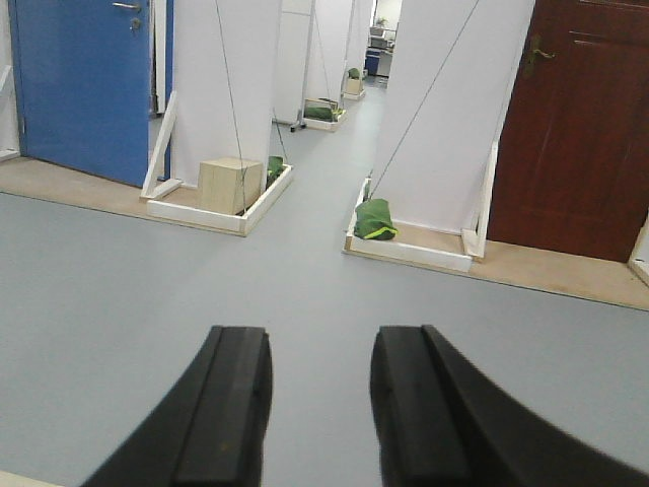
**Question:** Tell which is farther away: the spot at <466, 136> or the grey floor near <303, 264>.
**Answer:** the spot at <466, 136>

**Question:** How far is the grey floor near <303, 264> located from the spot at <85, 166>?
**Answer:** around 6 ft

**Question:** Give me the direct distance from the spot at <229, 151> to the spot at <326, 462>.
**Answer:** around 7 ft

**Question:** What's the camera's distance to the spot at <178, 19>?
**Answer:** around 9 ft

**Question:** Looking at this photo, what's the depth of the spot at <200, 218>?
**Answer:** around 9 ft

